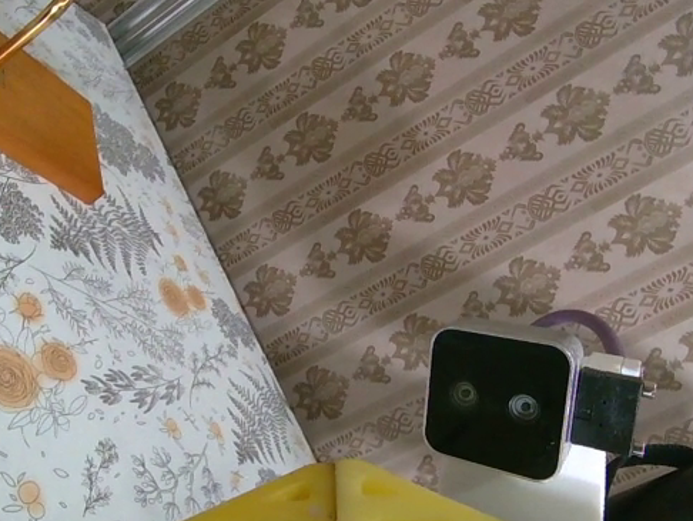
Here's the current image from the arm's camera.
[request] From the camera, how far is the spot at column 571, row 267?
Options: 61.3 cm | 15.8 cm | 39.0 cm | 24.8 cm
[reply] 61.3 cm
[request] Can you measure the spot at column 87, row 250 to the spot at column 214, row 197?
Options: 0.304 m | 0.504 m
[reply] 0.304 m
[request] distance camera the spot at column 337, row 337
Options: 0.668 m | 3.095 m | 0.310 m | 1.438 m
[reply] 0.668 m
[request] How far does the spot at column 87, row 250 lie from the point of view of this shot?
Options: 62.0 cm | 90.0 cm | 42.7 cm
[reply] 42.7 cm
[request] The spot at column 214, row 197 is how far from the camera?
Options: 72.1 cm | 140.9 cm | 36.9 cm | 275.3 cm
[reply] 72.1 cm
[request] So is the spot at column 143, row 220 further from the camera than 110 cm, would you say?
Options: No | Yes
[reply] No
